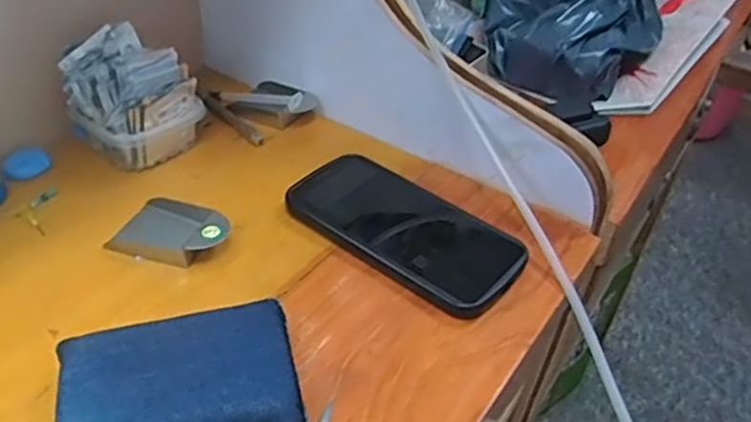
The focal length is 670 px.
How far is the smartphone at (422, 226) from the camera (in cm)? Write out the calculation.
Edges: (308, 174), (505, 292)
Physical size parallel to the image plane ~ 15.5 cm
Size in the image = sqrt((505 - 308)**2 + (292 - 174)**2) = 230 px
Distance = focal length * physical size / size in the image = 670 * 15.5 / 230 = 45.2 cm
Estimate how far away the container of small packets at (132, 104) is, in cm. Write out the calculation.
Edges: (89, 36), (176, 155)
Physical size parallel to the image plane ~ 10.8 cm
Size in the image = sqrt((176 - 89)**2 + (155 - 36)**2) = 147 px
Distance = focal length * physical size / size in the image = 670 * 10.8 / 147 = 49.2 cm
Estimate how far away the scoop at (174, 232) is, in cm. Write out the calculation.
Edges: (104, 246), (230, 222)
Physical size parallel to the image plane ~ 8.4 cm
Size in the image = sqrt((230 - 104)**2 + (246 - 222)**2) = 128 px
Distance = focal length * physical size / size in the image = 670 * 8.4 / 128 = 44.0 cm
